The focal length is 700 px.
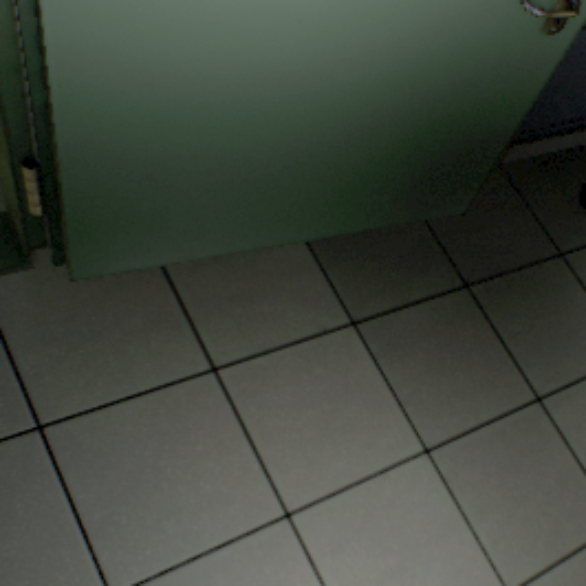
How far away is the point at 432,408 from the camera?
2.26 meters

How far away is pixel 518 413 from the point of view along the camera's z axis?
91.2 inches

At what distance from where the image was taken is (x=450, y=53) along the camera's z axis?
1.97 m

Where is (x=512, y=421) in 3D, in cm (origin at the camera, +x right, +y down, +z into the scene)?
(75, 44, 229)

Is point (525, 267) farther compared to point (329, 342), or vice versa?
point (525, 267)

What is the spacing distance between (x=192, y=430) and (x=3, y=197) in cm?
95

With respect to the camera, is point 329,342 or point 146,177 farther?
point 329,342

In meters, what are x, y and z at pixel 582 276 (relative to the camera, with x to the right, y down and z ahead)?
(1.18, -0.06, 2.74)

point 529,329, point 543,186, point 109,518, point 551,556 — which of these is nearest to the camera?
point 109,518

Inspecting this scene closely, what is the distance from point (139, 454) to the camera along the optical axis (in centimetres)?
200

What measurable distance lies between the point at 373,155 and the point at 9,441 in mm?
1311

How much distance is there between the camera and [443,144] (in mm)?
2301

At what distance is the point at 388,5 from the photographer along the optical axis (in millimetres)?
1759

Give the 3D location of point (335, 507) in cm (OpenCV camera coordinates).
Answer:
(13, 64, 201)

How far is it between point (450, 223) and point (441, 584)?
1.39m

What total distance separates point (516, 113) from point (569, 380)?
944 millimetres

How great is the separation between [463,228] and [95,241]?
1.37m

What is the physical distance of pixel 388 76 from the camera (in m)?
1.96

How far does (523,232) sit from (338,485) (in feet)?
4.49

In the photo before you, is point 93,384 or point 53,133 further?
point 93,384

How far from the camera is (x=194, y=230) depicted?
2.22 m

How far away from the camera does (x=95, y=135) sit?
179cm

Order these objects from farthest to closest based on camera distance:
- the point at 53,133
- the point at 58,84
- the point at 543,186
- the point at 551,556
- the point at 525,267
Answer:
the point at 543,186, the point at 525,267, the point at 551,556, the point at 53,133, the point at 58,84
